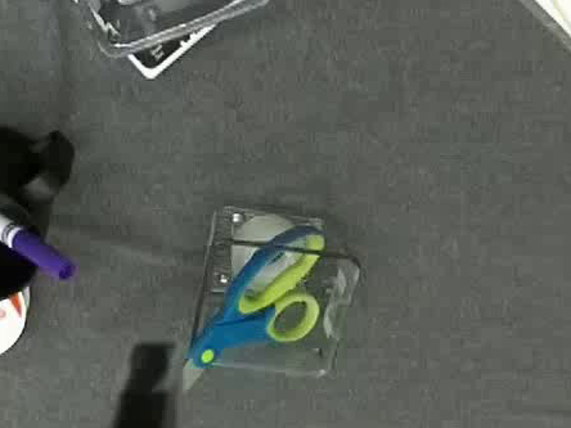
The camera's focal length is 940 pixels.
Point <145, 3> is 4.9 cm above the table.
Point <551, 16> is 0.0 cm above the table.
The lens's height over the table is 60.2 cm.
